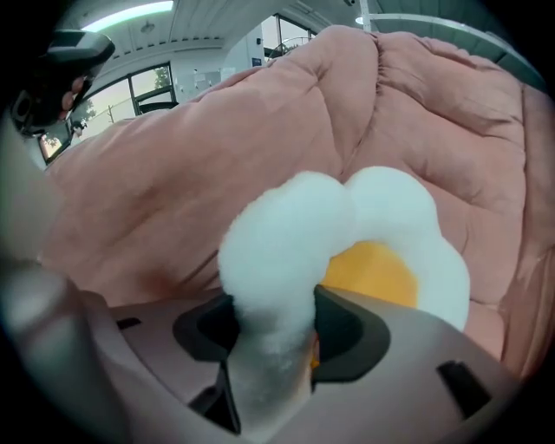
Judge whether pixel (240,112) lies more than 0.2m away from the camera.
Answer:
No.
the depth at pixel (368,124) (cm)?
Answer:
That's 17.2cm.
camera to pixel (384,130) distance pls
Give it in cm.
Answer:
15.9cm from the camera.
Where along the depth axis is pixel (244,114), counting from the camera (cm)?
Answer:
It's 9.8cm away.
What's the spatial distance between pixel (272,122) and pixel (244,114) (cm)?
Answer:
Best guess: 2.9cm.
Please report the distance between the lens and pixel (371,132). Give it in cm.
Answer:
17.2cm, roughly.
